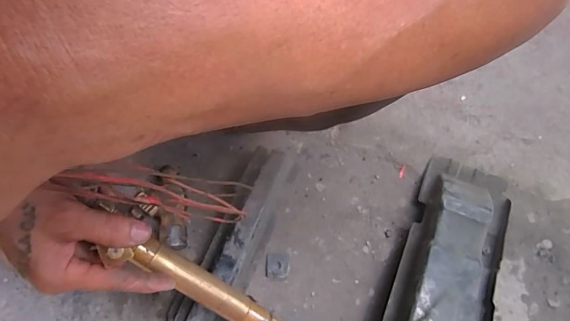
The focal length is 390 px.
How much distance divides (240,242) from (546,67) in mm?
510

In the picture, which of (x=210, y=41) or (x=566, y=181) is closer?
(x=210, y=41)

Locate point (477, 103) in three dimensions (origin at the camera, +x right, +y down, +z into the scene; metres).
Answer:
(0.287, -0.085, 0.573)

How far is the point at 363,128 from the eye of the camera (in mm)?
594

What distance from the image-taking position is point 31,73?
90 mm

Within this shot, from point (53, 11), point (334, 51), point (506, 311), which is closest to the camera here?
point (53, 11)

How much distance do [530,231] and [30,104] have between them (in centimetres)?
64.8

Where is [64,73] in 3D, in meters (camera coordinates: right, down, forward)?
(-0.053, -0.021, 0.093)

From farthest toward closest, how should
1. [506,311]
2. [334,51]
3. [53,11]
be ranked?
[506,311]
[334,51]
[53,11]

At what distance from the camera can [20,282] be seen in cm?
55.3

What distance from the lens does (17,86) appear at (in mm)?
90

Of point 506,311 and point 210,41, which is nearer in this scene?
point 210,41

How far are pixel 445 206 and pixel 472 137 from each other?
134 millimetres

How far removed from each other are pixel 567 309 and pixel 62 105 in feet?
2.231

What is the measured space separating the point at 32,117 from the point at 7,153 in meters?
0.012

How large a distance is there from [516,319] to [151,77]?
2.034ft

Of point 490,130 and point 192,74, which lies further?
point 490,130

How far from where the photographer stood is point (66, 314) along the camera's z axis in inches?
21.27

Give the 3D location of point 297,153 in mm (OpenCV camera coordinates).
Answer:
(19, -11, 597)

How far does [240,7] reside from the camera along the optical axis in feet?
0.355

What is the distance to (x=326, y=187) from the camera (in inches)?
23.03

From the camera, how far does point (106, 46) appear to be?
9.5 centimetres

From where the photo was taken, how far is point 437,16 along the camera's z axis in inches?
5.49
